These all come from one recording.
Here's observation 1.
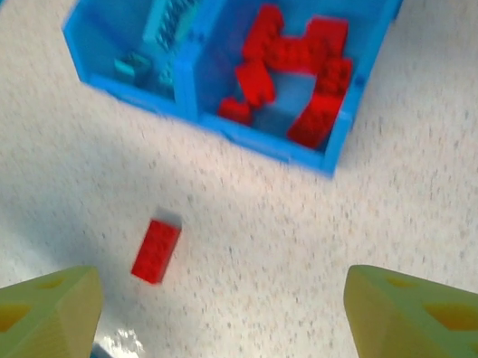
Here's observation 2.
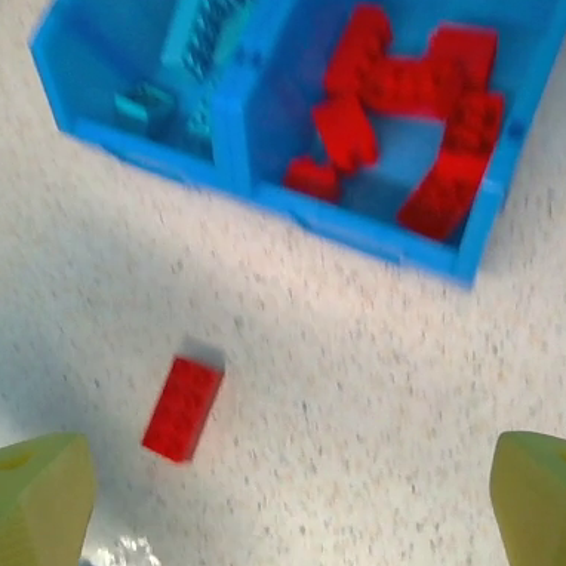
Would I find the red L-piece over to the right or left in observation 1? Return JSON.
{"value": "left"}
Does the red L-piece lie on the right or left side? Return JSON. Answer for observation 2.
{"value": "left"}
